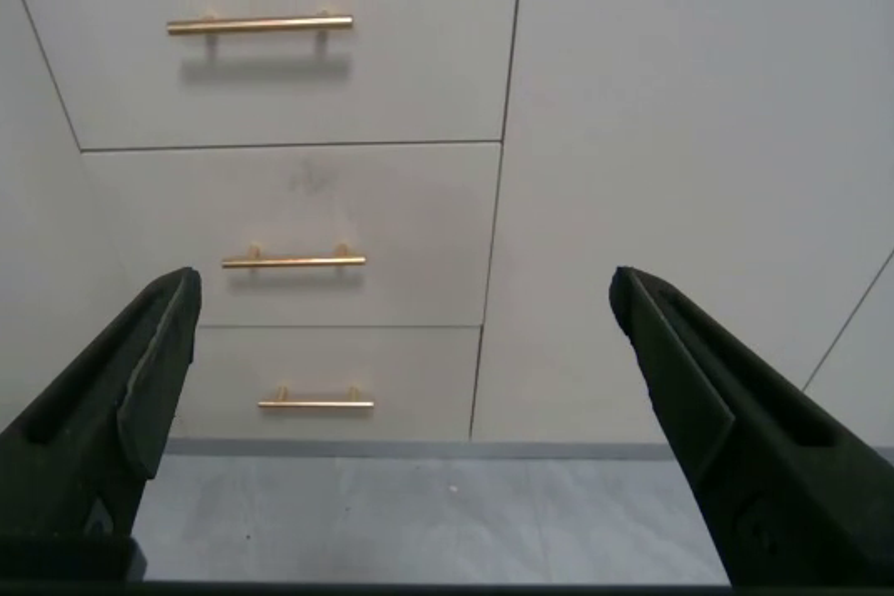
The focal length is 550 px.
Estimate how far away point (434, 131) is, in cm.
48.5
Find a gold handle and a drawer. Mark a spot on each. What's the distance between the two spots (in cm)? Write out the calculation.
Gold handle: pixel (281, 403), depth ≈ 67.5 cm
Drawer: pixel (396, 79), depth ≈ 46.0 cm
Gap in the image plane ≈ 34.0 cm
Depth gap = 67.5 - 46.0 = 21.5 cm
Distance = sqrt(gap in the image plane^2 + depth gap^2) = sqrt(34.0^2 + 21.5^2) = 40.2 cm
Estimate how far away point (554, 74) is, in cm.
45.0
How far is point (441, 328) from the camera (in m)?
0.621
